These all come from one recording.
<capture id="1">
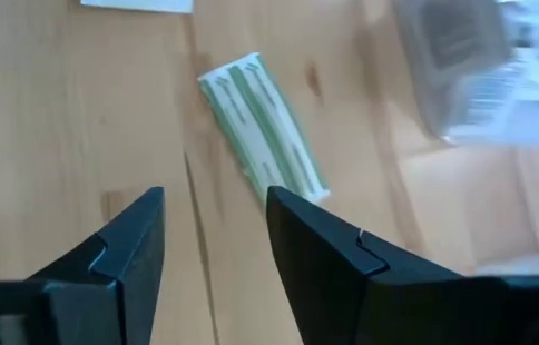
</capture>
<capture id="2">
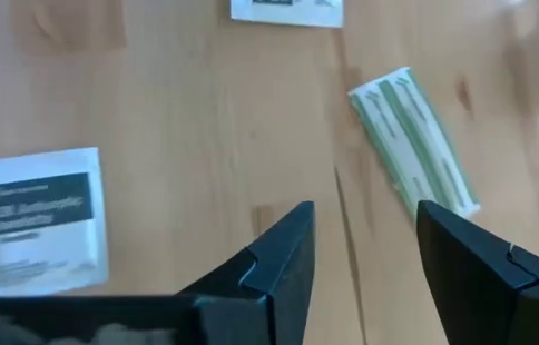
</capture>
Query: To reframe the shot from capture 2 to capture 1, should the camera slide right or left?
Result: right
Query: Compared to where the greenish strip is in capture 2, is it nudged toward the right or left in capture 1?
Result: left
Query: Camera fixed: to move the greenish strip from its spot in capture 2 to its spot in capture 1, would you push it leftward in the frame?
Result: yes
